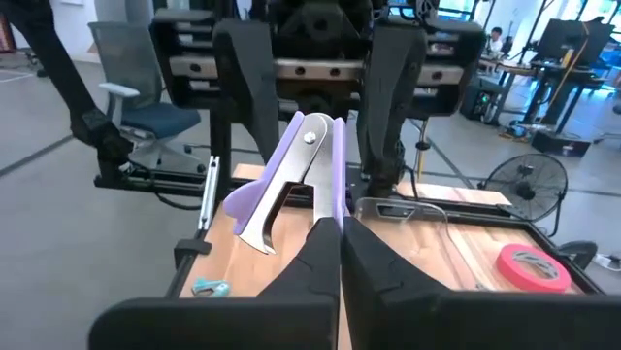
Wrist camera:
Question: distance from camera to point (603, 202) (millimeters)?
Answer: Roughly 2828mm.

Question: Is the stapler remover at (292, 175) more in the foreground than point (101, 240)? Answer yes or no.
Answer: yes

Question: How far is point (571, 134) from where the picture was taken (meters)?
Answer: Somewhere near 4.044m.

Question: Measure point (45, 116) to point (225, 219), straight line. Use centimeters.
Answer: Somewhere around 365.1cm.

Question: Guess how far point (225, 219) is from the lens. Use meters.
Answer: The depth is 0.658m.

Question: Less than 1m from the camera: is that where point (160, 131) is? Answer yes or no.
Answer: no

